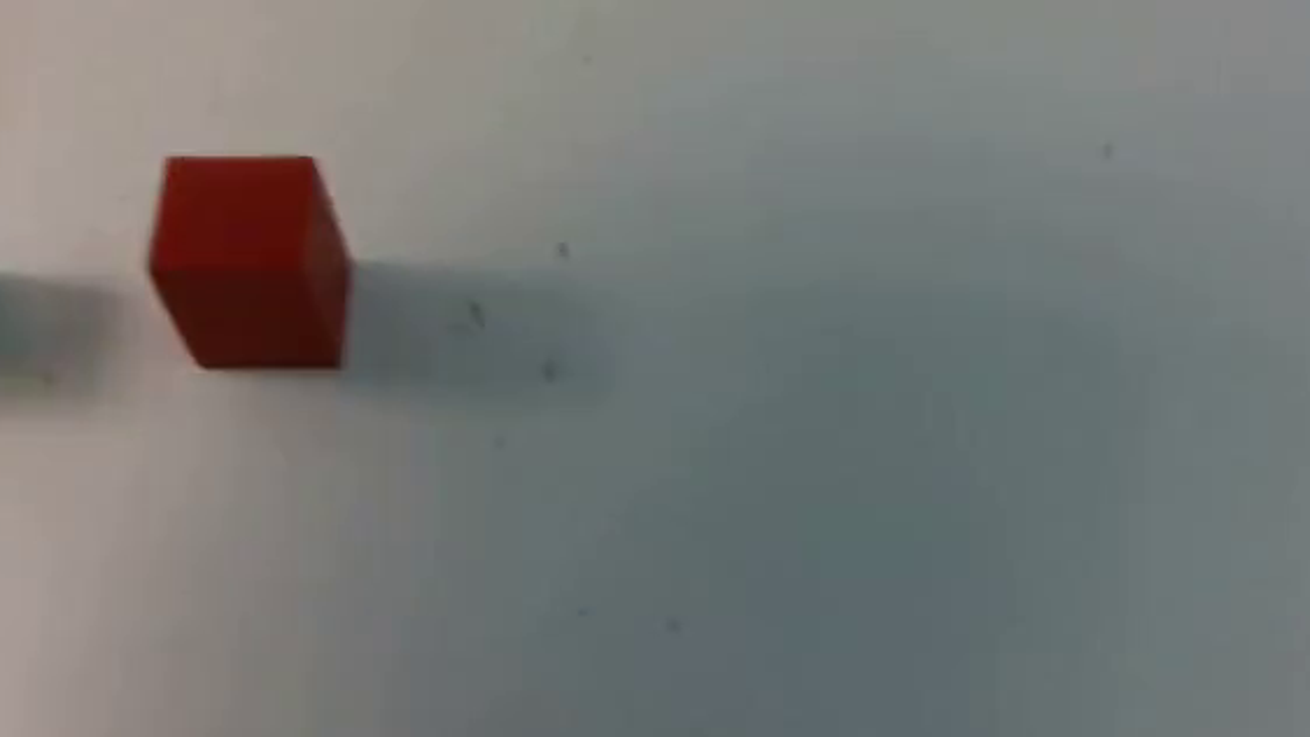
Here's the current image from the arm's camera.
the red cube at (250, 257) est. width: 6.8cm.
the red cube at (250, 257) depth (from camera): 45.3cm.
